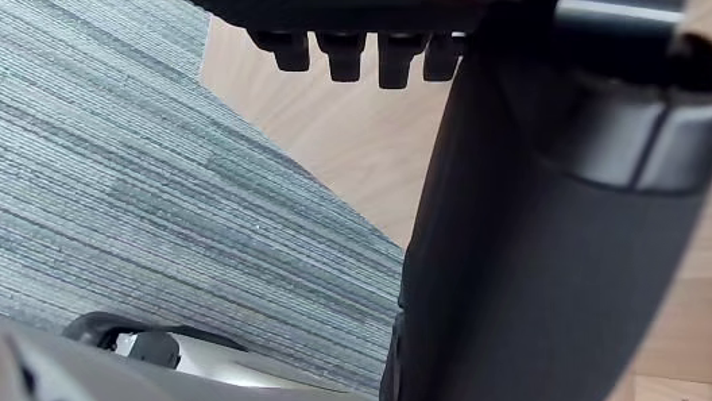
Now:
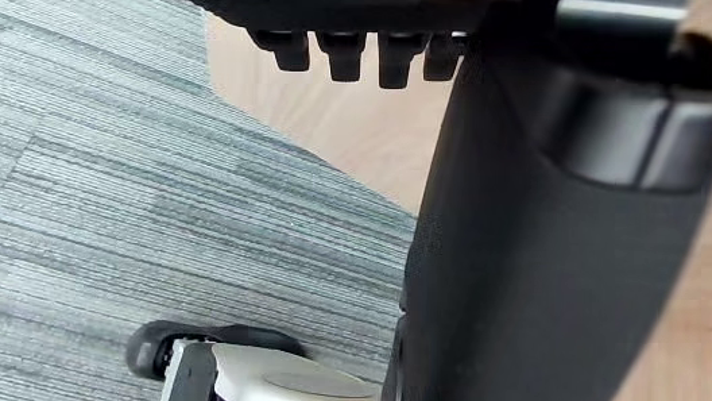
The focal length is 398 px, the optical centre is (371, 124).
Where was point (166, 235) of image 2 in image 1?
[122, 222]
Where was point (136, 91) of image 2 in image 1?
[112, 67]
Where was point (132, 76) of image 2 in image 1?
[110, 51]
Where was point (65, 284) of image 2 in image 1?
[0, 261]
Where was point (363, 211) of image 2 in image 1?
[330, 223]
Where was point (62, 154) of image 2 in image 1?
[19, 120]
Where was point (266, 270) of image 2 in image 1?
[224, 272]
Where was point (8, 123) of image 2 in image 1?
out of view
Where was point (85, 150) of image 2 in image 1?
[46, 120]
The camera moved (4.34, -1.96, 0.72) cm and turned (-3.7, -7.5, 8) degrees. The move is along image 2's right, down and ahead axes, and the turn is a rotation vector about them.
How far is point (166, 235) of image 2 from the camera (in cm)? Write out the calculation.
In image 1: (122, 222)
Lens distortion: small
Corrected for the turn = (122, 222) rotated by (3.7, 7.5, -8) degrees = (205, 217)
Shift in x = 205 − 166 = 39 px
Pixels from centre = 205 − 371 = -166 px
Depth = (focal length × move right − pixels from centre × move ahead) ÷ shift = (398 × 4.34 − (-166) × 0.72) ÷ 39 = (1727.32 − (-119.52)) ÷ 39 = 1846.84 ÷ 39 = 47.4 cm
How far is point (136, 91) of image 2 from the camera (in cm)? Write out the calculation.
In image 1: (112, 67)
Lens distortion: small
Corrected for the turn = (112, 67) rotated by (3.7, 7.5, -8) degrees = (172, 77)
Shift in x = 172 − 136 = 36 px
Pixels from centre = 172 − 371 = -199 px
Depth = (focal length × move right − pixels from centre × move ahead) ÷ shift = (398 × 4.34 − (-199) × 0.72) ÷ 36 = (1727.32 − (-143.28)) ÷ 36 = 1870.6 ÷ 36 = 52.0 cm
